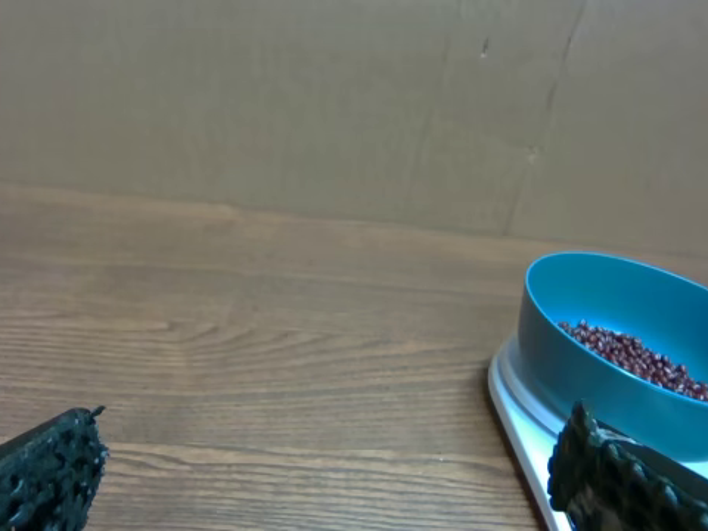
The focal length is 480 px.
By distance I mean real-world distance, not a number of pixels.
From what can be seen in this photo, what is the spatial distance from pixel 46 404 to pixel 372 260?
332 mm

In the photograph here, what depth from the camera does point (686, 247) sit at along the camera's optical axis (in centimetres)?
71.4

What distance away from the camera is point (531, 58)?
55.7 centimetres

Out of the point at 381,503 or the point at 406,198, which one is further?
the point at 406,198

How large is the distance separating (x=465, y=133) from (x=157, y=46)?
366 mm

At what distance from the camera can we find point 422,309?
456 mm

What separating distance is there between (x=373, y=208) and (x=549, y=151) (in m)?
0.23

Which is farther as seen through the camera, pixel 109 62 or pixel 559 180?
pixel 559 180

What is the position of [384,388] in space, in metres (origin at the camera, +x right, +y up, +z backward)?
(0.022, -0.091, -0.353)

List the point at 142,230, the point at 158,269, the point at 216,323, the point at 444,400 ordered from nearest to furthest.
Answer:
the point at 444,400 → the point at 216,323 → the point at 158,269 → the point at 142,230

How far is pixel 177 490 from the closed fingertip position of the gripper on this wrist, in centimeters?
20.3

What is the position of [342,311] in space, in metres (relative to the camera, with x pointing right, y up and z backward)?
(-0.010, -0.042, -0.430)

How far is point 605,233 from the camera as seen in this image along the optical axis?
0.69m

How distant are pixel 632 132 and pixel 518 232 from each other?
18.4 cm

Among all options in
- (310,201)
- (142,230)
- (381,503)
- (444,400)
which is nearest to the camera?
(381,503)

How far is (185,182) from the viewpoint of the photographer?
22.89 inches

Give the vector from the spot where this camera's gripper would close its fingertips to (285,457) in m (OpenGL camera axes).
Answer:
(-0.037, -0.081, -0.190)

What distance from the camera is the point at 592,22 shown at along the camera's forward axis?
546mm

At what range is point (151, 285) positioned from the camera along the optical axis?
0.41 m

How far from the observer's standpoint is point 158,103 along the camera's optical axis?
0.53 m

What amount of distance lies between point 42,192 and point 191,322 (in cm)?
30.4

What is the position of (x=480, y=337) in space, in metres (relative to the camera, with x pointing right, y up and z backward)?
(0.113, -0.064, -0.433)

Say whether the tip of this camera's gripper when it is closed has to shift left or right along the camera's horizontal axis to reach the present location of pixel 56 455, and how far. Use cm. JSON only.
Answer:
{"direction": "left", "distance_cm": 4.7}

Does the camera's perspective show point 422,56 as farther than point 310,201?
No

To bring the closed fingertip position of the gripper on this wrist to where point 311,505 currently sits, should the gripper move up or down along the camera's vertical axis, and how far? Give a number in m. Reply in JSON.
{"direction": "down", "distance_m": 0.098}

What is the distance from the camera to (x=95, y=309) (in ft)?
1.22

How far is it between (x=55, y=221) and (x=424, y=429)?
0.42 meters
